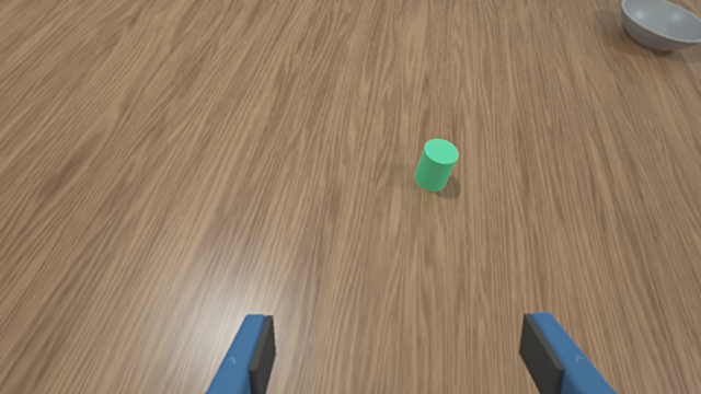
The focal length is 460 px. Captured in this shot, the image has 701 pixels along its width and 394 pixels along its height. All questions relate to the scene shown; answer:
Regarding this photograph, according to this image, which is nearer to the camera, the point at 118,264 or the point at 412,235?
the point at 118,264

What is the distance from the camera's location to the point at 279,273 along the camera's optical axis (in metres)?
0.276

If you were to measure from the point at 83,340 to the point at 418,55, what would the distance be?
0.364 m

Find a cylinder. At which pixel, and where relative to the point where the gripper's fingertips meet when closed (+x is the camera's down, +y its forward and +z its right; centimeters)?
(435, 164), offset (-6.0, 18.8, 4.6)

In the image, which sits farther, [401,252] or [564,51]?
[564,51]

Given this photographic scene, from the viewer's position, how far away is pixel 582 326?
28.2 centimetres

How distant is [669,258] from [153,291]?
0.347m

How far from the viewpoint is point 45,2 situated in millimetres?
418

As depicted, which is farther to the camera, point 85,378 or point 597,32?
point 597,32

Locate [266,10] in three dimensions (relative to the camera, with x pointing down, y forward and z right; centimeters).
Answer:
(-18.9, 46.1, -8.5)

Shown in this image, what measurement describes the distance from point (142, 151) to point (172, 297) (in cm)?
11.9

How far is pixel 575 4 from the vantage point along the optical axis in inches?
22.30

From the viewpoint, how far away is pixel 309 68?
0.410 metres

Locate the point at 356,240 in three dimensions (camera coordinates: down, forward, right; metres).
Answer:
(0.028, 0.299, 0.004)

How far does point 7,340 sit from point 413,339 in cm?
21.3

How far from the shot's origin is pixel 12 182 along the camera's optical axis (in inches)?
11.47

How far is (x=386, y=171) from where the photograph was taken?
342 millimetres

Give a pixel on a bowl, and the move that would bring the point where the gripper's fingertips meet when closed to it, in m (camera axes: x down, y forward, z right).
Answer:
(662, 23), offset (-0.247, 0.421, 0.362)

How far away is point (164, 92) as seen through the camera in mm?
364
